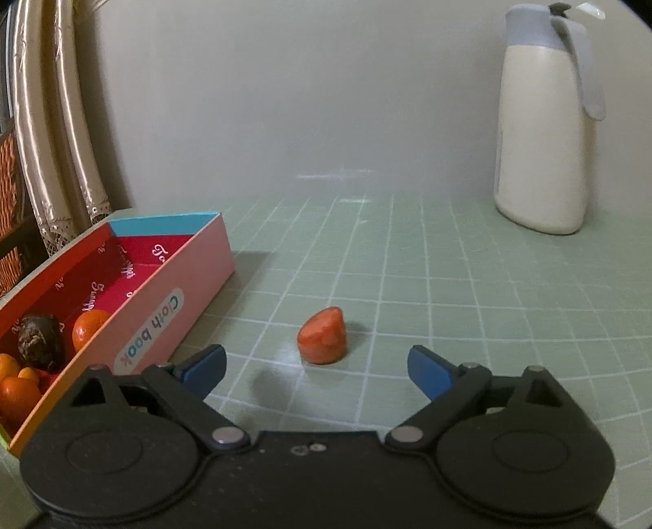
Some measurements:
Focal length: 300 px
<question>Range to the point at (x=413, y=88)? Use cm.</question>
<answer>34.7 cm</answer>
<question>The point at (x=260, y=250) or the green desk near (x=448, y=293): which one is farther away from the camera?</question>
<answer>the point at (x=260, y=250)</answer>
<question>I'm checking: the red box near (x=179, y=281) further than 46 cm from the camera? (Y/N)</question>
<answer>N</answer>
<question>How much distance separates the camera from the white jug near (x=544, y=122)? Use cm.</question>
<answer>21.3 cm</answer>
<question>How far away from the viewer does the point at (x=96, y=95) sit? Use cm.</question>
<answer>47.1 cm</answer>
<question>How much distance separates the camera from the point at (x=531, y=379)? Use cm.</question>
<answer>7.3 cm</answer>
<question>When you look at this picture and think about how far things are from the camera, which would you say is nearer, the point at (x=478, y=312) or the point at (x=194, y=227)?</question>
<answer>the point at (x=478, y=312)</answer>
